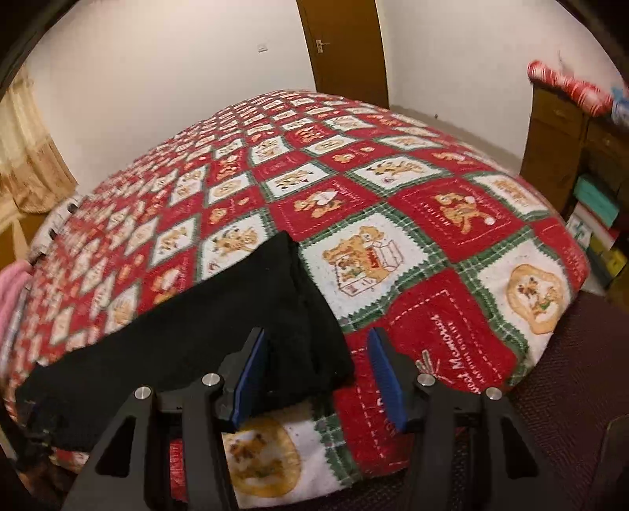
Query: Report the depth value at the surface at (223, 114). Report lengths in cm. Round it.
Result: 107
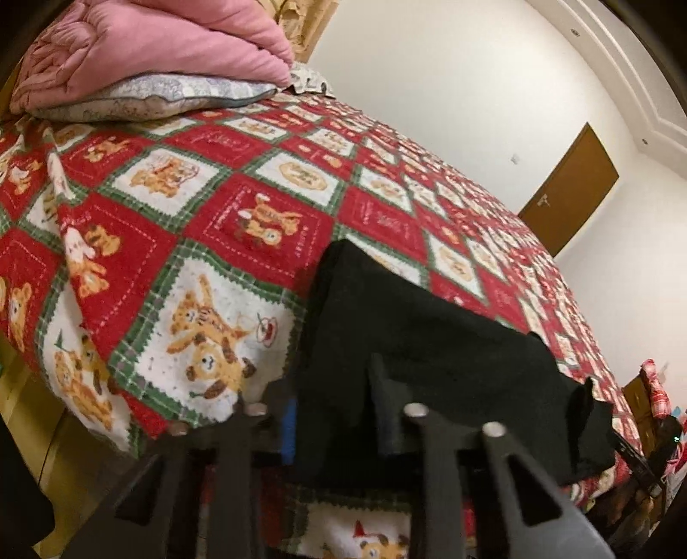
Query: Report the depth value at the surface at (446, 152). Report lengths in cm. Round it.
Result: 199
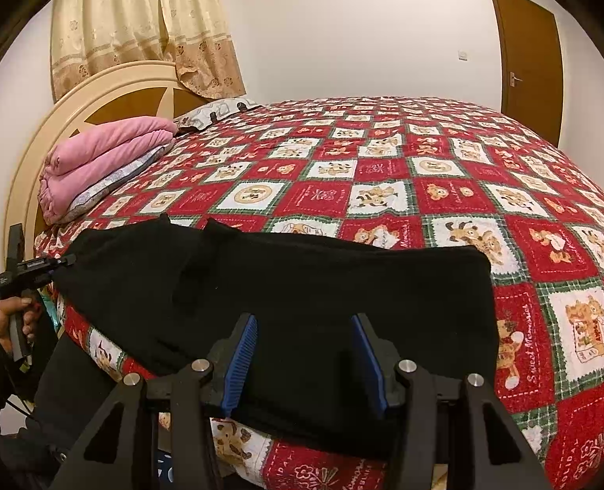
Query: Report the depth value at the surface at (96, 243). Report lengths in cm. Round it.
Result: 29
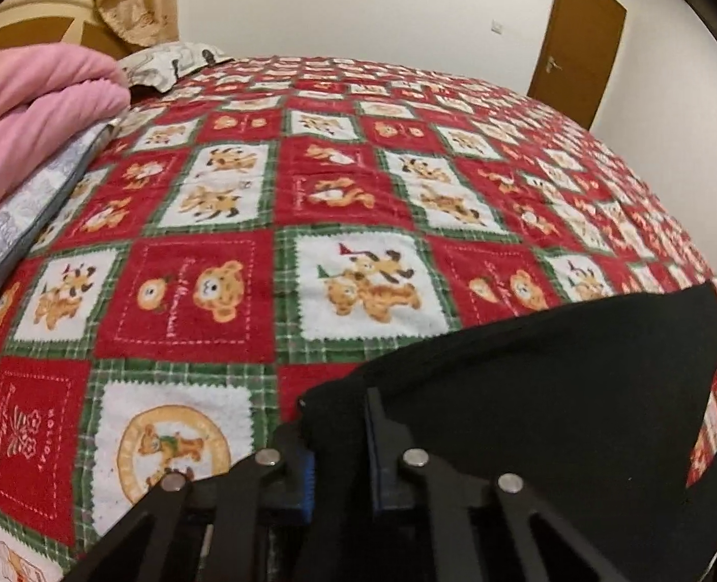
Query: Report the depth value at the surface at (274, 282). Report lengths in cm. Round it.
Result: 16
